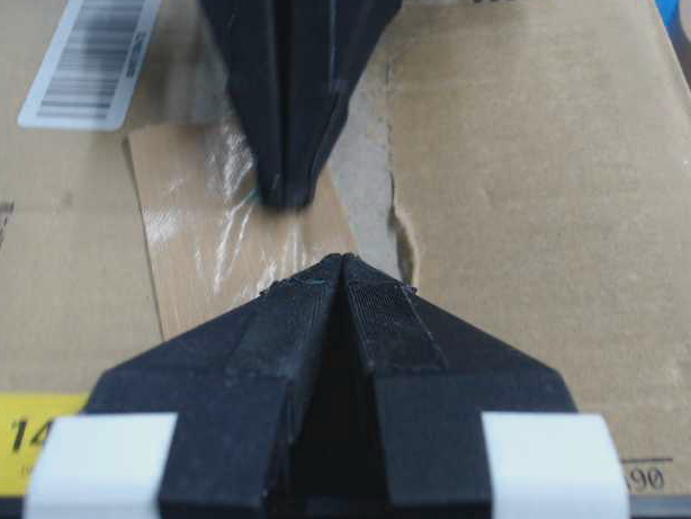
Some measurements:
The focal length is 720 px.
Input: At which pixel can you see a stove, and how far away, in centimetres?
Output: not in frame
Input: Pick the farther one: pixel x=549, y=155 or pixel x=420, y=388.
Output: pixel x=549, y=155
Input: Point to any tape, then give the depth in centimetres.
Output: x=231, y=231, 15.4 centimeters
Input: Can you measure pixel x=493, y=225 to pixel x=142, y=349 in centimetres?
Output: 7.7 centimeters
